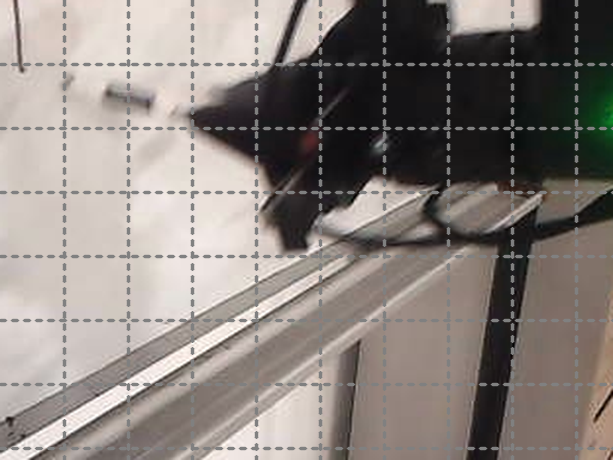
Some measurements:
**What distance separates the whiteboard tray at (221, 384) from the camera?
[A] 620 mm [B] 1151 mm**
A

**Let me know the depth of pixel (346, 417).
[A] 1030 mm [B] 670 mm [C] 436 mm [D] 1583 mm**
D

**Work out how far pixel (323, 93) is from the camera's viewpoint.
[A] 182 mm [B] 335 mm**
B

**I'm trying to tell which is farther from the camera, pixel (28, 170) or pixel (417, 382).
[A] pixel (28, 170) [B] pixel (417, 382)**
B

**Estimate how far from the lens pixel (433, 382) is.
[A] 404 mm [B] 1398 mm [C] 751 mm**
B

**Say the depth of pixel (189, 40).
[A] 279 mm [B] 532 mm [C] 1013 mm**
B

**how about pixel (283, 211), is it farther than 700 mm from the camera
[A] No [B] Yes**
A

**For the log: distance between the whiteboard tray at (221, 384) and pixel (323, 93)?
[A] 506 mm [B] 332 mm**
B

